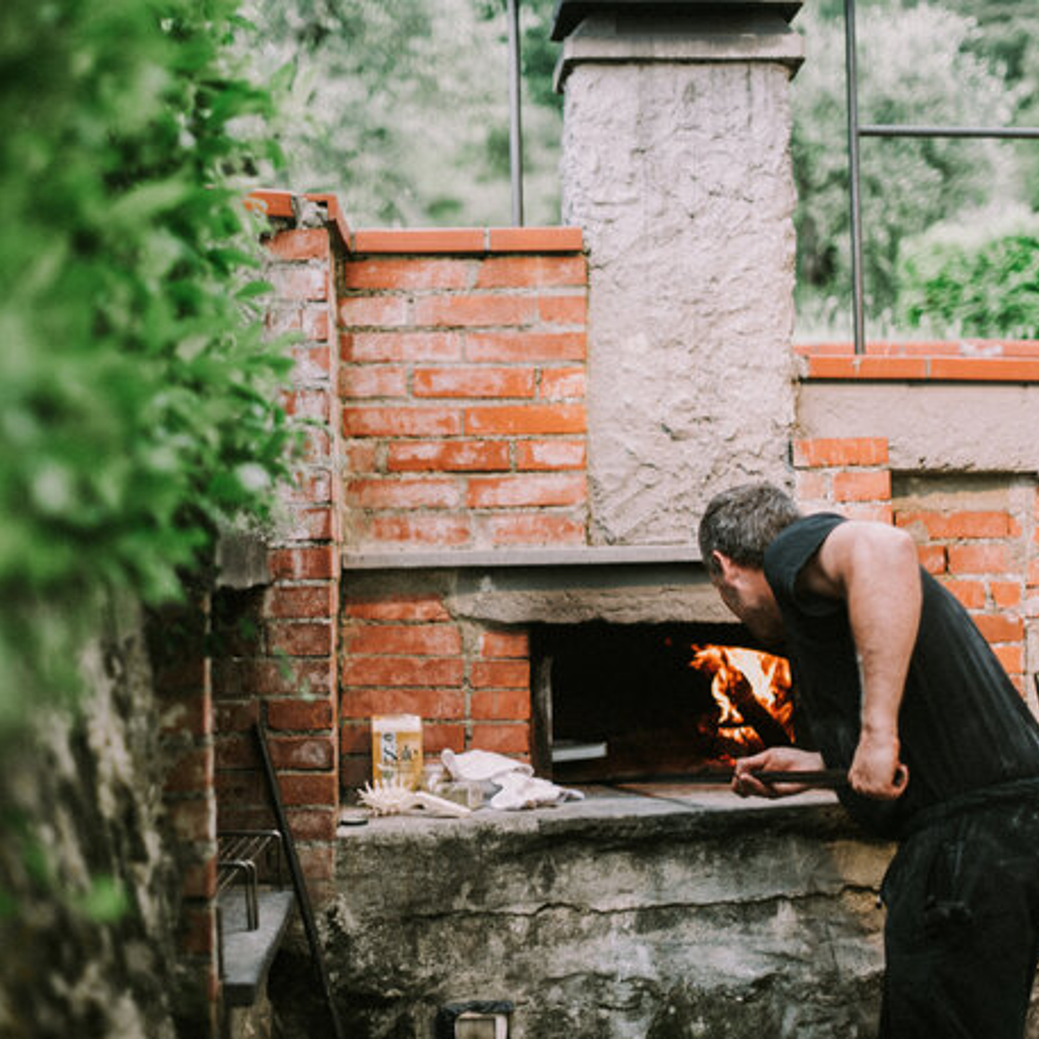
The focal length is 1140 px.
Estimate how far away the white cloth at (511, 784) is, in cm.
291.4
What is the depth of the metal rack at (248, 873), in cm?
267.4
